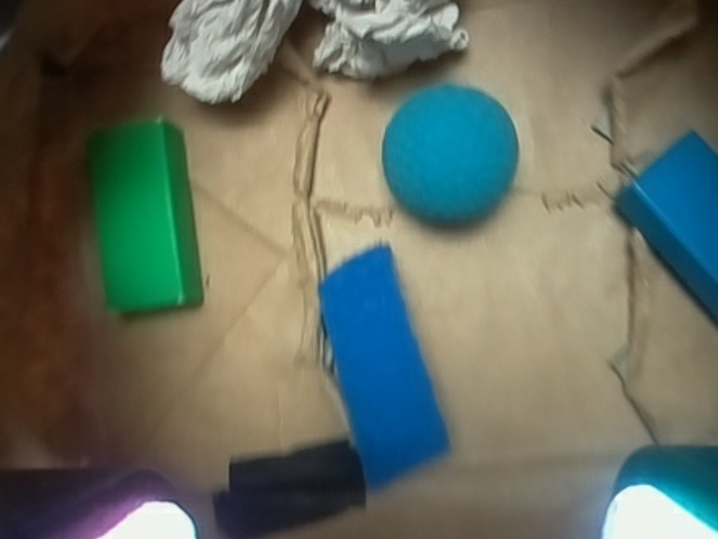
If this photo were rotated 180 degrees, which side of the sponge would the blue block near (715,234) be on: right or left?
left
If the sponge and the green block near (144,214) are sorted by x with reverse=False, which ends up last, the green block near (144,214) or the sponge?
the sponge
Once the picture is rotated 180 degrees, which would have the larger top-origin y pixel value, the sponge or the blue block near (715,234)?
the blue block
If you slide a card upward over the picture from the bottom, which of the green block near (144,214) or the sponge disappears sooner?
the sponge
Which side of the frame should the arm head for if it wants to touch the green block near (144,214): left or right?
left
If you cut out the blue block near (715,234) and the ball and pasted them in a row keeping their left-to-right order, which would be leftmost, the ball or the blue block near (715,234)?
the ball
